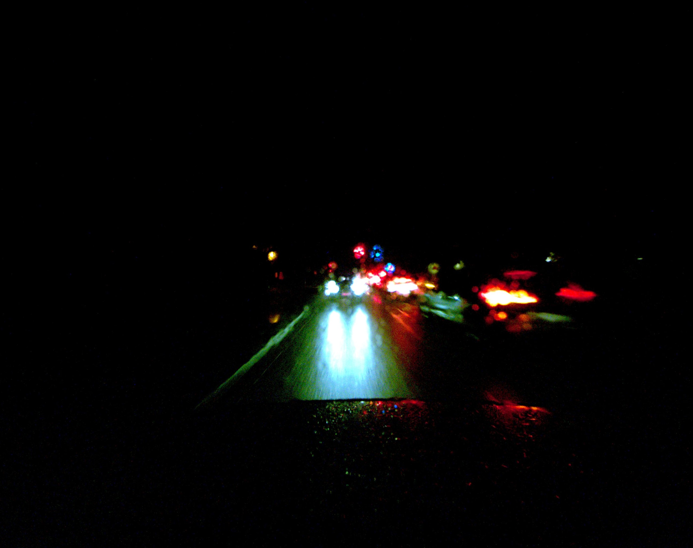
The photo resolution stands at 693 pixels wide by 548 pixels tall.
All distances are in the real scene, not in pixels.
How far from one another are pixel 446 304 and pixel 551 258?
231 ft

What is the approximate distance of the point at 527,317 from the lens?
4.17m

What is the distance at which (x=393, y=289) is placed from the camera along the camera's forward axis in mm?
13620

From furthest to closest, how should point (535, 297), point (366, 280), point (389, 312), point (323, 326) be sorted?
point (366, 280) → point (389, 312) → point (323, 326) → point (535, 297)

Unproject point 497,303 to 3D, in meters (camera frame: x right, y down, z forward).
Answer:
(2.76, 0.50, 4.49)

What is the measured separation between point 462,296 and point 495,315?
1368 mm

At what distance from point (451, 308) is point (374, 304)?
23.6ft

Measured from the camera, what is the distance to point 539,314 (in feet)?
13.7

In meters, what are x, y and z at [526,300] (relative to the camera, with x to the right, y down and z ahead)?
(3.11, 0.41, 4.23)

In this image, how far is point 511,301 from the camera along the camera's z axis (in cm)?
433

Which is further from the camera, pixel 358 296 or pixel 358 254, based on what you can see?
pixel 358 254

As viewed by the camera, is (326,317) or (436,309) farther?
(326,317)

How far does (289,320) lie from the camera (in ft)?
28.4

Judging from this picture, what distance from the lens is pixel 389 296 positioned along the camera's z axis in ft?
44.6

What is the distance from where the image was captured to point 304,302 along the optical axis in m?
14.4

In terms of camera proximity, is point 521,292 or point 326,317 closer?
point 521,292

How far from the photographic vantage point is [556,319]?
4211mm

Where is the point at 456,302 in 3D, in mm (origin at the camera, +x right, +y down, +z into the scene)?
(2621, 622, 5884)

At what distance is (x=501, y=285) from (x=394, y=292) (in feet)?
28.7

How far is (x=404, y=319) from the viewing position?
867cm

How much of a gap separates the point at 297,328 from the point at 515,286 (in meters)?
6.06

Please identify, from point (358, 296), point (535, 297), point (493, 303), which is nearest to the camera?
point (535, 297)

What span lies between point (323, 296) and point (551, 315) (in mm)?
14638
